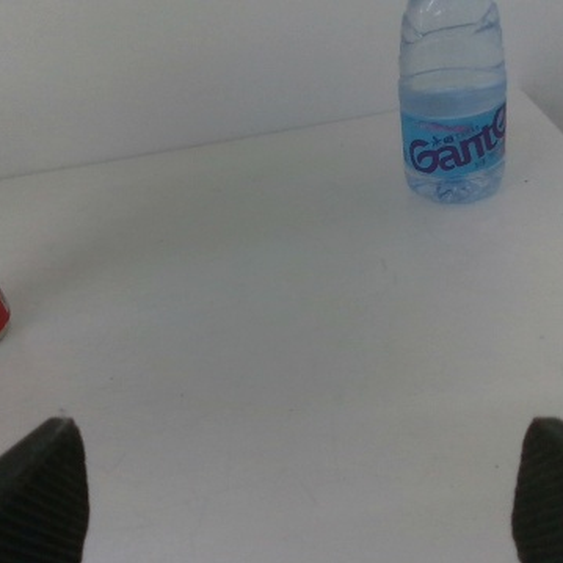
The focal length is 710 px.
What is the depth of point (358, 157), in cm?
55.1
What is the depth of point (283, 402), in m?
0.339
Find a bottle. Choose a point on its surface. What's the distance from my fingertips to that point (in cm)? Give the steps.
Where the fingertips would meet: at (303, 469), depth ~ 11.9 cm
Bottle: at (454, 72), depth ~ 41.8 cm
Forward = object depth - fingertip depth = 41.8 - 11.9 = 29.9 cm
Right of the fingertips ~ 10.5 cm
Down from the fingertips ~ -15.4 cm
Straight-line distance = sqrt(forward**2 + right**2 + down**2) = sqrt(29.9**2 + 10.5**2 + (-15.4)**2) = 35.2 cm
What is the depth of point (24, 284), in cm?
47.2
